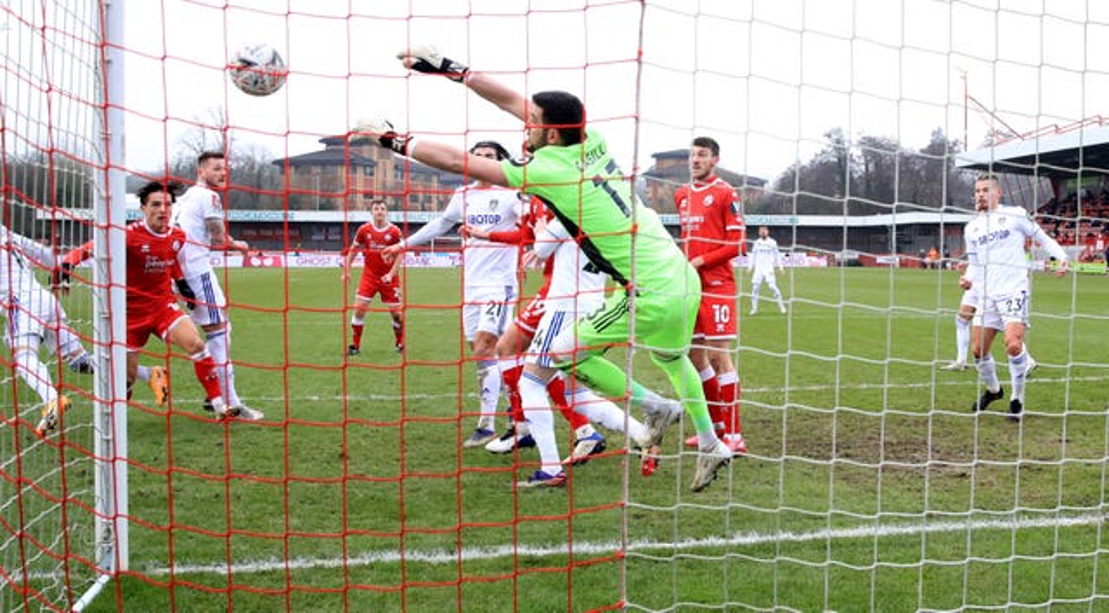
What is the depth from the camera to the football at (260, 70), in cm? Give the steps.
Edge pixels: (226, 70), (287, 70)
True span parallel to the image plane ≈ 29.8 cm
Span in pixels = 287 − 226 = 61 px
Focal length ≈ 910 px
Depth = focal length × true span / span in pixels = 910 × 29.8 / 61 = 444.6 cm
